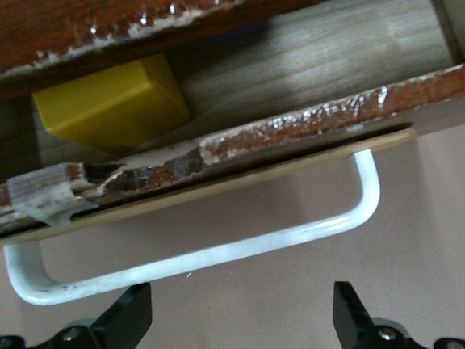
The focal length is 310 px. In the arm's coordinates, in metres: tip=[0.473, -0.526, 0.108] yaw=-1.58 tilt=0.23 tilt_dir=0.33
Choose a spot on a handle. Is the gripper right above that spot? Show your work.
Handle: pixel (242, 245)
Spot straight below the gripper: (260, 266)
Offset right in the image ≈ 0.006 m, ignoring height (the point only appears left of the landing spot because of the viewpoint)
Offset up in the image ≈ 0.029 m
Image right, in the arm's axes = (cos(yaw), sin(yaw)) = (cos(-1.58), sin(-1.58)) = (-0.009, -1.000)
Image up, in the arm's axes = (-sin(yaw), cos(yaw)) = (1.000, -0.009)
Move = offset right × image right + offset up × image up = 0.006 × (-0.009, -1.000) + 0.029 × (1.000, -0.009) = (0.029, -0.006) m
New position = tip + move = (0.473, -0.526) + (0.029, -0.006) = (0.502, -0.532) m
Distance to move = √(0.029² + (-0.006)²) = 0.030 m
Lined up (within 0.02 m)? 0.030 ≥ 0.02, so no
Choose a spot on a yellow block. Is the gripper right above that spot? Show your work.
Yellow block: pixel (110, 103)
Spot straight below the gripper: (260, 266)
Offset right in the image ≈ -0.039 m
Offset up in the image ≈ 0.084 m
Image right, in the arm's axes = (cos(yaw), sin(yaw)) = (cos(-1.58), sin(-1.58)) = (-0.009, -1.000)
Image up, in the arm's axes = (-sin(yaw), cos(yaw)) = (1.000, -0.009)
Move = offset right × image right + offset up × image up = -0.039 × (-0.009, -1.000) + 0.084 × (1.000, -0.009) = (0.084, 0.038) m
New position = tip + move = (0.473, -0.526) + (0.084, 0.038) = (0.557, -0.488) m
Distance to move = √(0.084² + 0.038²) = 0.092 m
Lined up (within 0.02 m)? 0.092 ≥ 0.02, so no
